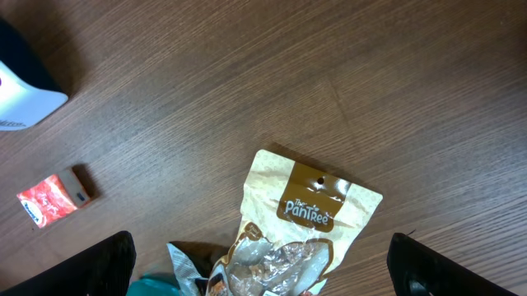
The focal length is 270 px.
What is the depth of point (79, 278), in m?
0.07
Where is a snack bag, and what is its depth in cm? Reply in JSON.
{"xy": [306, 210], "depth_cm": 29.4}
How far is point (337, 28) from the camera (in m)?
0.28
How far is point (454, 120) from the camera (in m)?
0.28
